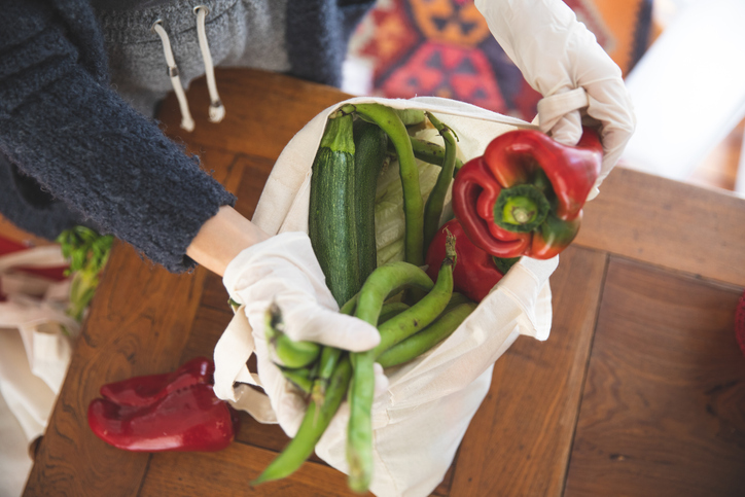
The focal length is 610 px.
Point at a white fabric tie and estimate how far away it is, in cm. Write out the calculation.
Location: (209, 66)
Endpoints: (199, 5), (218, 121)
Size in the image = sqrt((218 - 199)**2 + (121 - 5)**2) = 118 px
Real size ~ 12.9 cm
Distance = focal length * real size / size in the image = 610 * 12.9 / 118 = 66.7 cm
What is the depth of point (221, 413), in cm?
60.3
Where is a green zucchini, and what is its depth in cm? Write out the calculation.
Location: (334, 210)
Endpoints: (332, 117), (341, 305)
Size in the image = sqrt((341 - 332)**2 + (305 - 117)**2) = 188 px
Real size ~ 16.4 cm
Distance = focal length * real size / size in the image = 610 * 16.4 / 188 = 53.2 cm
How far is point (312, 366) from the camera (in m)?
0.45
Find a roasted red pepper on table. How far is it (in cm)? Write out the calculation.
Location: (165, 412)
Endpoints: (87, 415), (233, 410)
Size in the image = sqrt((233 - 87)**2 + (415 - 410)**2) = 146 px
Real size ~ 14.5 cm
Distance = focal length * real size / size in the image = 610 * 14.5 / 146 = 60.6 cm
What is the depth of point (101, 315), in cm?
67.1
